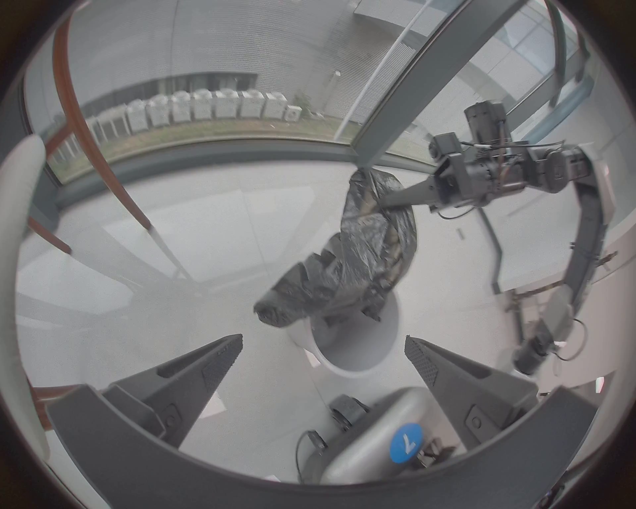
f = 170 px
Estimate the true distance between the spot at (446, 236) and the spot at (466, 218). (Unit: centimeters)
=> 81.4
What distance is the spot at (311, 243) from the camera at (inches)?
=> 23.6
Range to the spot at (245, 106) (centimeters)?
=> 45.4
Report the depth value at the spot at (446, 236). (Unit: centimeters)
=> 106.2
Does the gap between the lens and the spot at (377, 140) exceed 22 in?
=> Yes.
